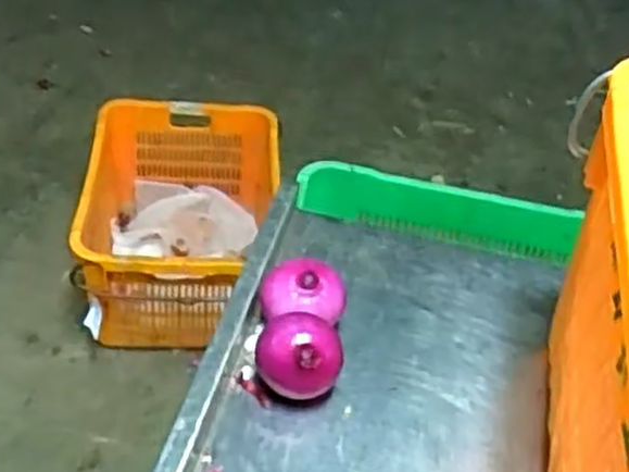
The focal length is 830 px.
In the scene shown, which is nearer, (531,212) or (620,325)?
(620,325)

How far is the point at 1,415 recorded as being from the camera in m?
1.435

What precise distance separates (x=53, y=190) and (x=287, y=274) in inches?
43.73

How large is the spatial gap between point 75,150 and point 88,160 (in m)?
0.096

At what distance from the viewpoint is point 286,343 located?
685mm

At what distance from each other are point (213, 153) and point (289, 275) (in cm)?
97.9

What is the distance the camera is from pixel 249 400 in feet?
2.337

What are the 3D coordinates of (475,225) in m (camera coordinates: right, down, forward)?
(0.241, -0.016, 1.243)

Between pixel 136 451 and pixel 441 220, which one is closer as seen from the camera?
pixel 441 220

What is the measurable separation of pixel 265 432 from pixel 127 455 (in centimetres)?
75.8

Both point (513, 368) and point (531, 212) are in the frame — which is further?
point (531, 212)

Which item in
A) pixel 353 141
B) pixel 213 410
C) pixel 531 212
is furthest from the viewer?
pixel 353 141

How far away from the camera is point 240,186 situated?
174.3 cm

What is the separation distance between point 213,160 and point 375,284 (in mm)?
923

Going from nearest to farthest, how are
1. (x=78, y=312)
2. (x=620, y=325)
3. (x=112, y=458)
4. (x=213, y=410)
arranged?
(x=620, y=325) < (x=213, y=410) < (x=112, y=458) < (x=78, y=312)

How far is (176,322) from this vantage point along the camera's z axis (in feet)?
4.949

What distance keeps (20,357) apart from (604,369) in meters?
1.222

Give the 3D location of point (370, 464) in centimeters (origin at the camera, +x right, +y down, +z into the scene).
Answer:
(4.7, 19.0, 68.9)

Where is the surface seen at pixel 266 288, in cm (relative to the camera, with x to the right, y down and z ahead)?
(-4.4, 4.8, 76.0)

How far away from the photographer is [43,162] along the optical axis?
174.6 cm

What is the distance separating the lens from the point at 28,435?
55.43 inches

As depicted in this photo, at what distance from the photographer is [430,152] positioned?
207.5 centimetres

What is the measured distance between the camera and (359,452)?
2.295 ft
